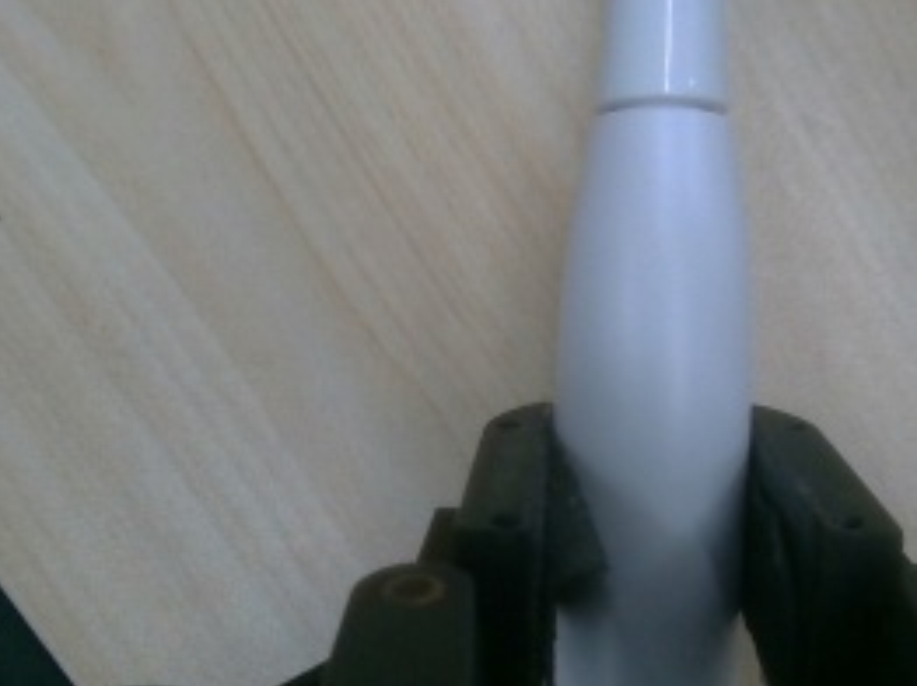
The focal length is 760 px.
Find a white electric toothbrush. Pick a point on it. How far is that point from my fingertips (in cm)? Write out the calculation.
Where the fingertips would meet: at (632, 457), depth ≈ 11.2 cm
White electric toothbrush: at (652, 330), depth ≈ 8.1 cm
Forward = object depth − fingertip depth = 8.1 − 11.2 = -3.1 cm
Right of the fingertips ≈ 0.0 cm
Down from the fingertips ≈ -1.5 cm
Total distance = √(forward² + right² + down²) = √((-3.1)² + 0.0² + (-1.5)²) = 3.4 cm
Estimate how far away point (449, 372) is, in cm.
11.6
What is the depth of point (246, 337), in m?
0.12
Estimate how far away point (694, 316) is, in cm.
8.1
